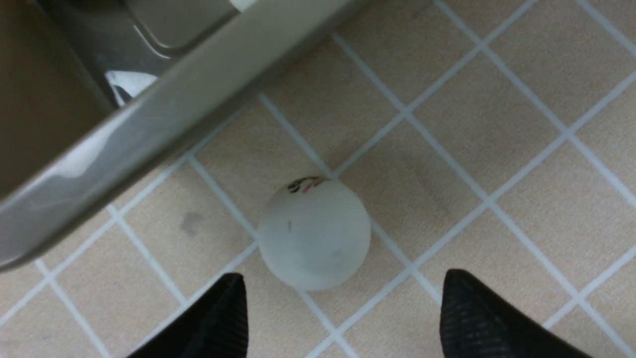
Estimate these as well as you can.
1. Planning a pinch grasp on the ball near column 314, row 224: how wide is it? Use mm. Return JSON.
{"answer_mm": 39}
